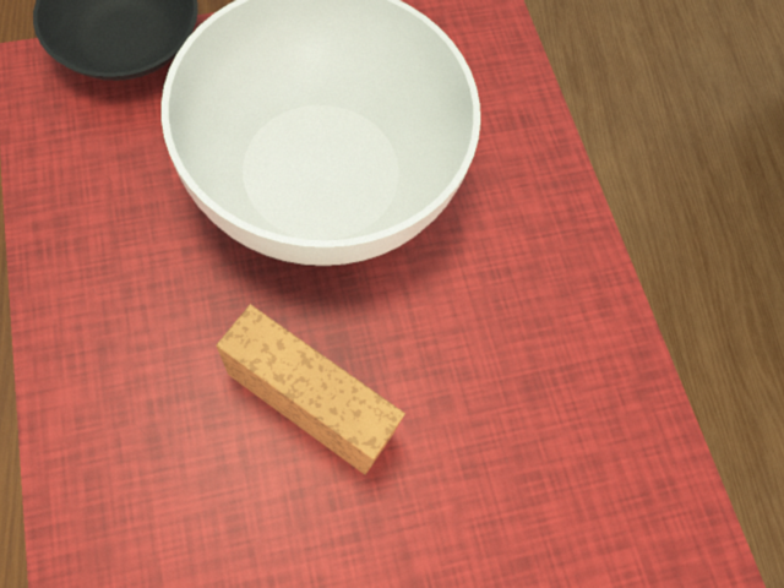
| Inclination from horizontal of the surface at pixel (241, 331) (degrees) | 0 deg |
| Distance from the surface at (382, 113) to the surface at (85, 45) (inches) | 9 in |
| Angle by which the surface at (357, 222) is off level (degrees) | 0 deg |
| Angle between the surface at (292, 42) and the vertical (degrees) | 25 deg |
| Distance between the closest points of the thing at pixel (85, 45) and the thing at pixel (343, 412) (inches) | 8 in |
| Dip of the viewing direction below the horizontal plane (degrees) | 67 deg |
